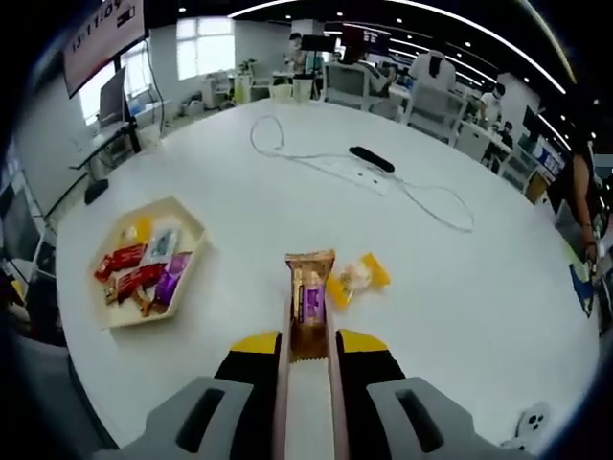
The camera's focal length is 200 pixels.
In this image, the depth of the black bar at [371, 158] is roughly 15.8 inches.
The distance between the lens and the yellow wrapped snack at [357, 278] is 8.2 inches.
The nearer to the camera, of the point at [394, 335] and the point at [200, 109], is the point at [394, 335].
The distance from the camera to the point at [270, 170] exceeds that to the point at [288, 240] by 4.3 inches.
The point at [421, 249] has a depth from the camera of 10.4 inches.
In this image, the depth of the point at [219, 214] is roughly 11.1 inches.
